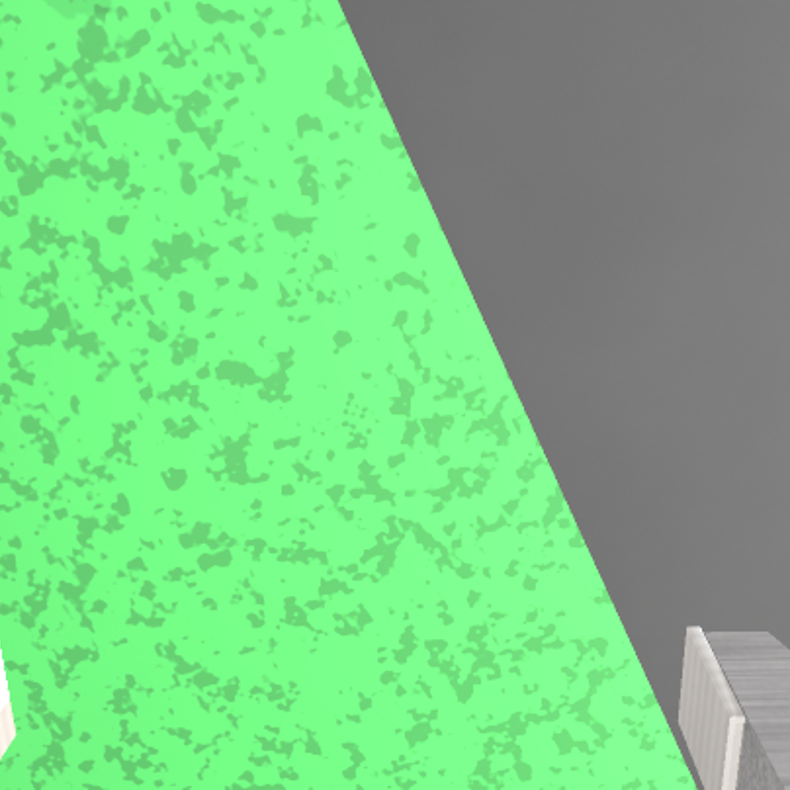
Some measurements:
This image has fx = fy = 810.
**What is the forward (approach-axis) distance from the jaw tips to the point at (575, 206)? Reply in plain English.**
Only counting the approach direction, the point at (575, 206) is forward of the fingertip plane by 10.0 centimeters.

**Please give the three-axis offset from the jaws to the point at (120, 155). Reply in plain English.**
To touch the point at (120, 155), the robot must shift its gripper 5.7 centimeters to the left, 5.3 centimeters up and 10.0 centimeters forward.

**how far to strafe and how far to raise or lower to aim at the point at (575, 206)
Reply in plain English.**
The horizontal and vertical correction to target the point at (575, 206) is 4.3 centimeters to the right and 4.1 centimeters up.

